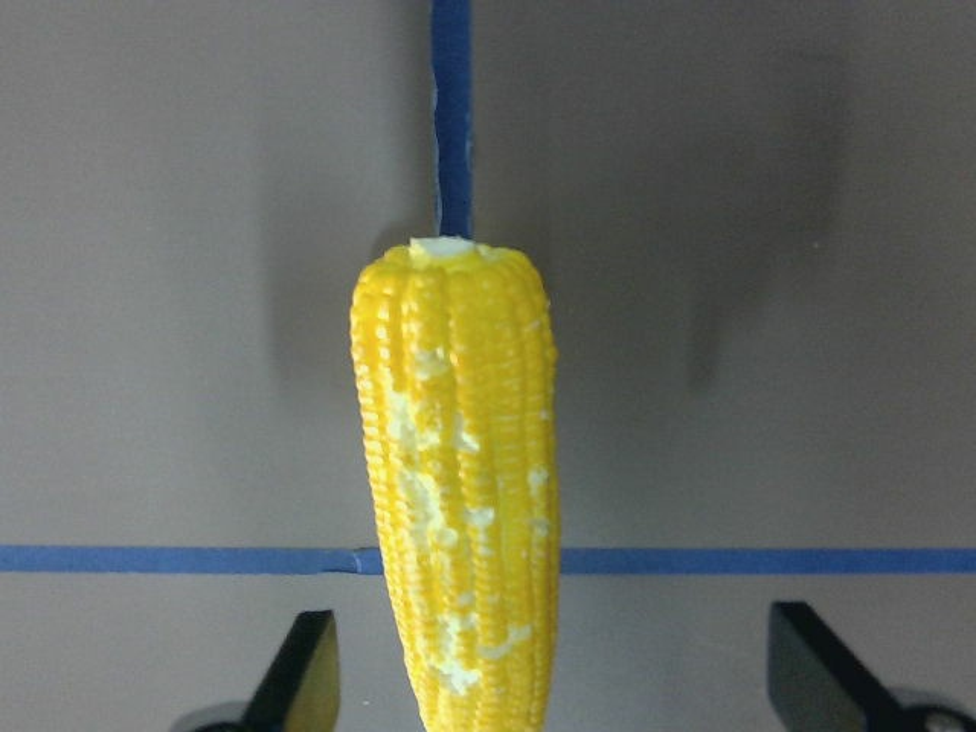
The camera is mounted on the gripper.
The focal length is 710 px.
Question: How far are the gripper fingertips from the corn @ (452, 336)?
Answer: About 68 millimetres

